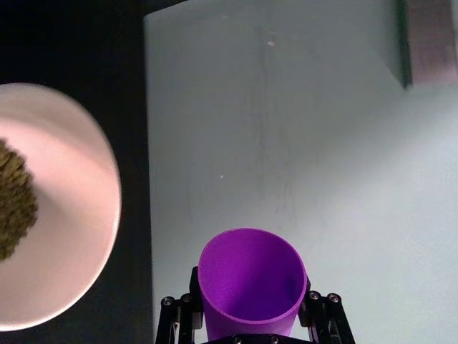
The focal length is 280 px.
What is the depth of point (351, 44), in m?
0.664
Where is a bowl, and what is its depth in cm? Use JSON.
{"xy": [79, 216], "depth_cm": 22.2}
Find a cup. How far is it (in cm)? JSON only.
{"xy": [251, 279], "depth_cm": 16.4}
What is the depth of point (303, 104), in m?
0.681
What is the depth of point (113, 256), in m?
0.344
